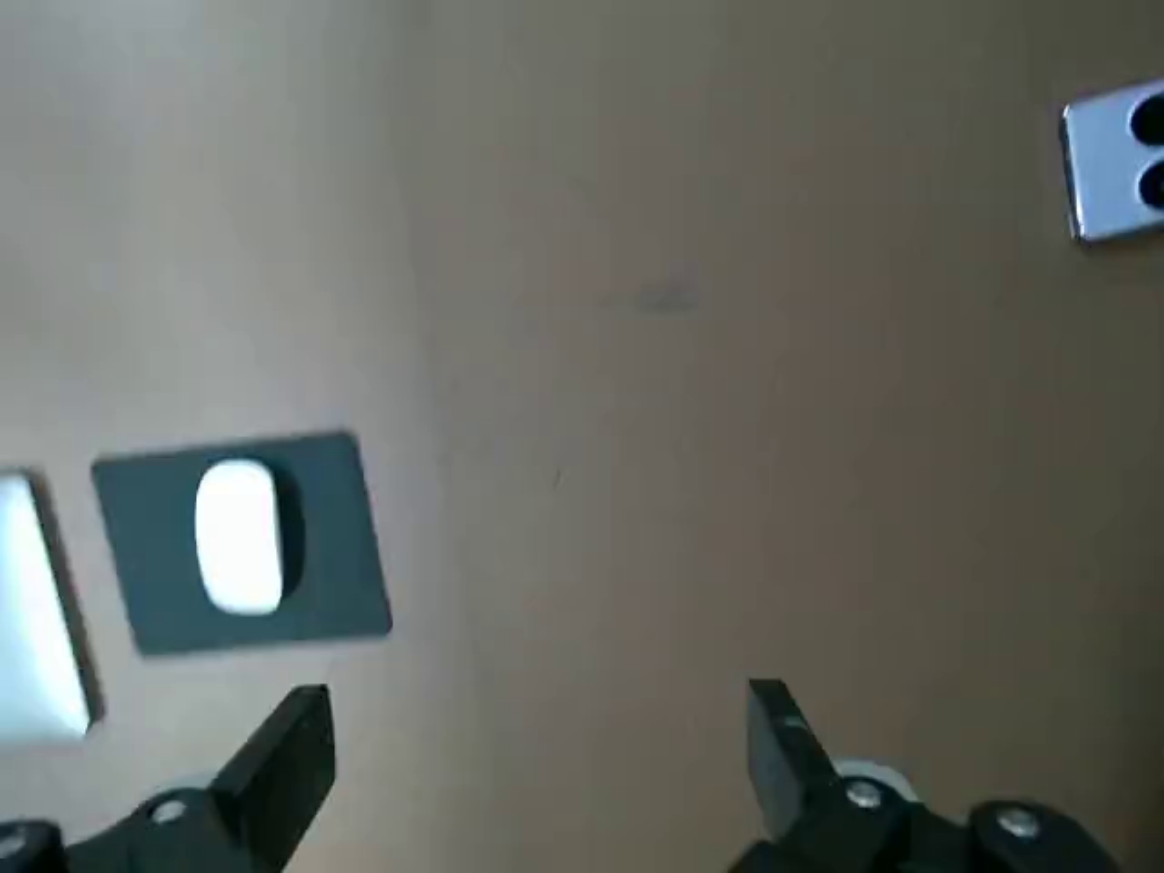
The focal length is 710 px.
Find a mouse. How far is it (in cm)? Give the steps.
Pixel: (239, 531)
Opposite edges: (230, 461), (246, 615)
Size in pixels = √((246 - 230)² + (615 - 461)²) = 155 px
Physical size ≈ 11.7 cm
Distance from the camera = focal length · physical size / size in pixels = 710 · 11.7 / 155 = 53.6 cm
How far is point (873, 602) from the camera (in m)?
0.518
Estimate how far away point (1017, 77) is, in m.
0.456
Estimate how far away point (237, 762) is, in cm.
10.9
